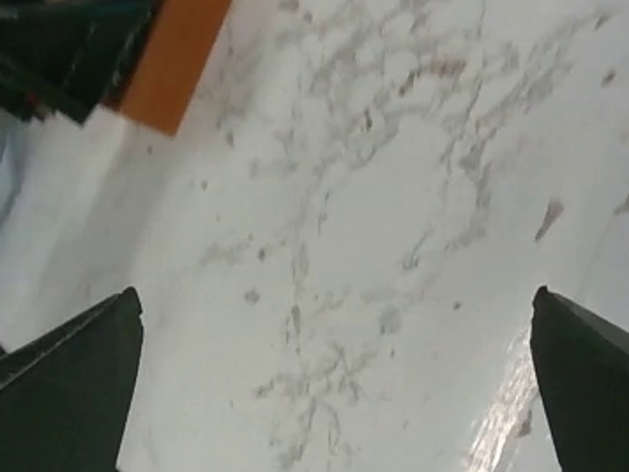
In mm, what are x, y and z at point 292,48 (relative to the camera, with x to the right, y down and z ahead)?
(-13, -115, 423)

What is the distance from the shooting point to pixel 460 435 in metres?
0.317

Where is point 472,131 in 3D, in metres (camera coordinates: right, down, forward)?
(0.079, -0.052, 0.342)

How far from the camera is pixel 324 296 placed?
376 mm

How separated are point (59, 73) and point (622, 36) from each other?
0.287 meters

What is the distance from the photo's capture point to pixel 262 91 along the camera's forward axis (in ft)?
1.415

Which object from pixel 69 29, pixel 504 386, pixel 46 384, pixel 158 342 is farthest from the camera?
pixel 158 342

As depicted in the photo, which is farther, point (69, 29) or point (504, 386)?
point (69, 29)

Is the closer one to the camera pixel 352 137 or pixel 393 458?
pixel 393 458

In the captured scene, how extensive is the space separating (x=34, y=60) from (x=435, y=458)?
0.284 meters

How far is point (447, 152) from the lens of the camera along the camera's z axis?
1.140ft

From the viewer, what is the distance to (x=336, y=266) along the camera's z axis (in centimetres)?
37.5

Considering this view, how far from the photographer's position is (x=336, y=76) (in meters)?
0.399

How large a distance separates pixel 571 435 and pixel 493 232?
0.210m

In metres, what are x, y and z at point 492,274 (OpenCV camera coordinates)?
(0.084, 0.018, 0.323)

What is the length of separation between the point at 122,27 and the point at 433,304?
230 mm

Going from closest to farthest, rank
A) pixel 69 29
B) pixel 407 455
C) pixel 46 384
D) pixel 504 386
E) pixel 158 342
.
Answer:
pixel 46 384, pixel 504 386, pixel 407 455, pixel 69 29, pixel 158 342

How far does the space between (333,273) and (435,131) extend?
93 millimetres

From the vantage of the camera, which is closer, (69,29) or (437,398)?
(437,398)

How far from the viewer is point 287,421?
0.375 metres

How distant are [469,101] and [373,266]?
0.097 meters

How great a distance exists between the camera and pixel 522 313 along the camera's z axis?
311mm

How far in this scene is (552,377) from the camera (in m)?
0.133
